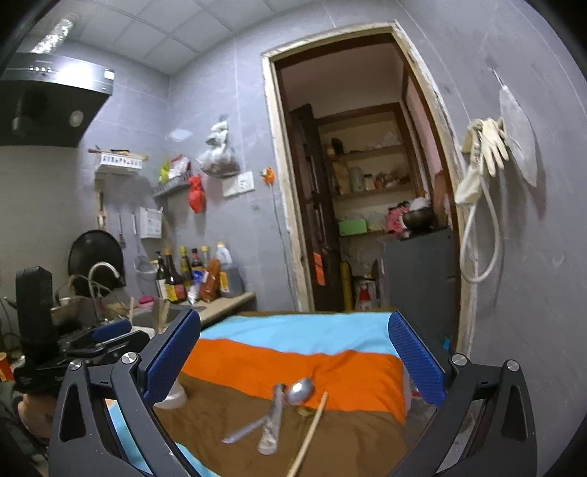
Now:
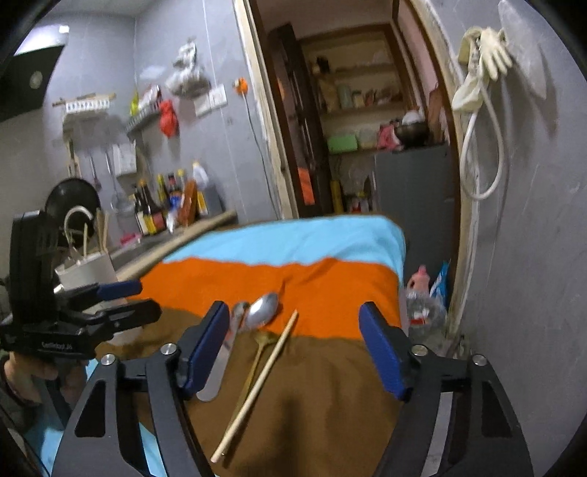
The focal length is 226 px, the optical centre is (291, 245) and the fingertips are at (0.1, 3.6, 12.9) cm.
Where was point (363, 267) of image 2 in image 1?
[376, 358]
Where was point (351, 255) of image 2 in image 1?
[367, 348]
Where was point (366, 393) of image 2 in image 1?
[383, 444]
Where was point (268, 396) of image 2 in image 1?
[313, 452]
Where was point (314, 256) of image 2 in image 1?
[337, 348]
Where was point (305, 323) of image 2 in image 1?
[334, 400]
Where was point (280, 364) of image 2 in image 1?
[320, 430]
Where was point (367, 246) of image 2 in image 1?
[379, 340]
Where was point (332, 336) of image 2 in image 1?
[354, 409]
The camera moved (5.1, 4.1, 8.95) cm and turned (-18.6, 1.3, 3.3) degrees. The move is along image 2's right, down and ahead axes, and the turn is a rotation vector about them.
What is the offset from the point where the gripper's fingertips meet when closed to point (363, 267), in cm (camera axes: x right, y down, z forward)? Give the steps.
Match in image 1: (376, 358)
Lens distortion: too large to triangulate
Depth ≈ 31.7 cm
Right of the camera ≈ 10.5 cm
Down from the camera ≈ 3.3 cm
From the fingertips = (right, down, depth) − fingertips = (10.5, 3.3, 31.7) − (0.1, 3.6, 12.9) = (10.4, -0.3, 18.8) cm
Between the fingers? no
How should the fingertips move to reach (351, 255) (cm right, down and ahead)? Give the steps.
Match in image 1: (367, 348)
Lens distortion: too large to triangulate
Depth ≈ 34.8 cm
Right of the camera ≈ 9.4 cm
Down from the camera ≈ 1.7 cm
From the fingertips = (right, down, depth) − fingertips = (9.4, 1.7, 34.8) − (0.1, 3.6, 12.9) = (9.3, -1.9, 21.9) cm
Between the fingers? no
